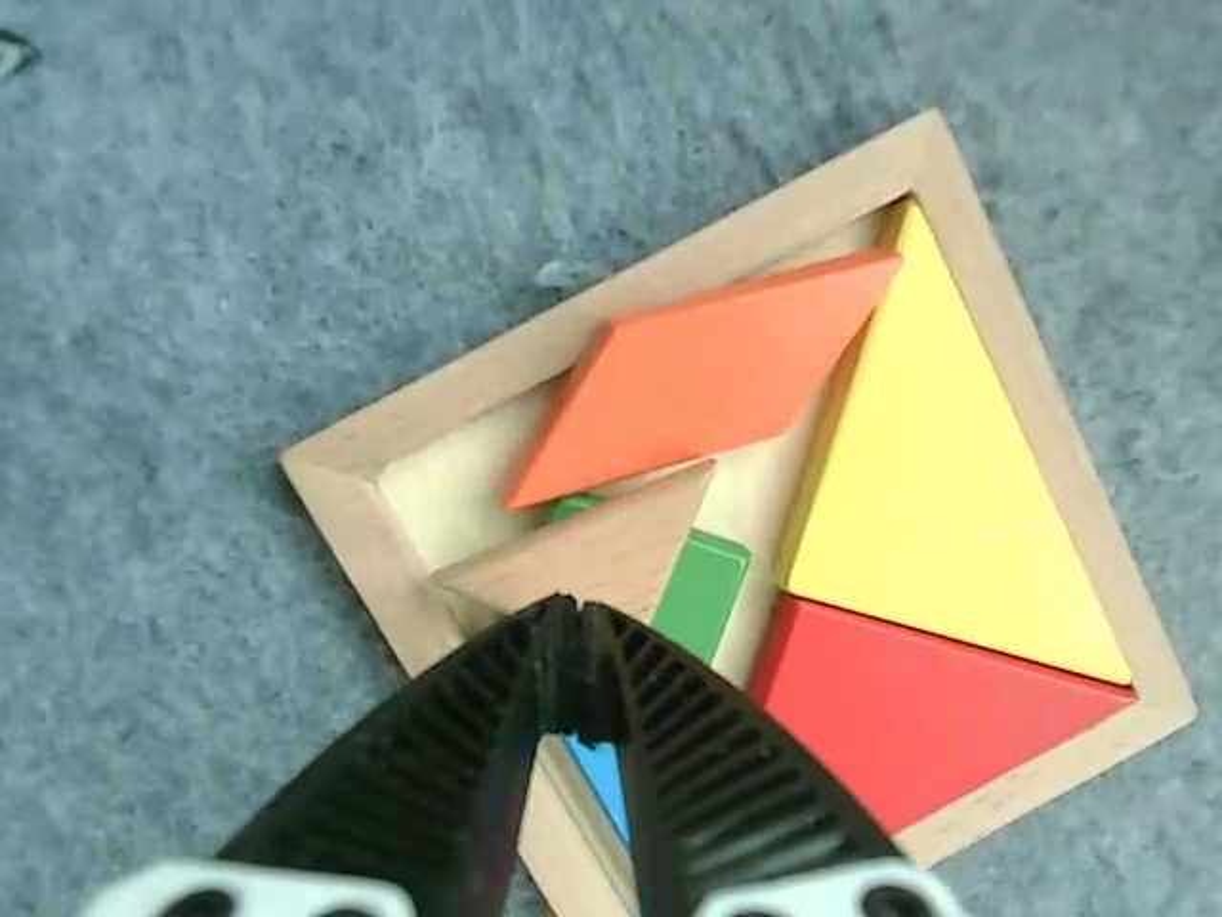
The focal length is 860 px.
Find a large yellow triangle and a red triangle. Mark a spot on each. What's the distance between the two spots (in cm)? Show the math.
Large yellow triangle: at (927, 526), depth ~ 14.8 cm
Red triangle: at (913, 715), depth ~ 15.2 cm
Difference across the image ~ 3.4 cm
Depth difference = 15.2 - 14.8 = 0.4 cm
Distance = sqrt(difference across the image**2 + depth difference**2) = sqrt(3.4**2 + 0.4**2) = 3.4 cm
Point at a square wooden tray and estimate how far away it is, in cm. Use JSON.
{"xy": [401, 482], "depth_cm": 14.5}
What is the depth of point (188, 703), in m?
0.15
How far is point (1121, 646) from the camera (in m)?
0.16
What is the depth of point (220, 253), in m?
0.14
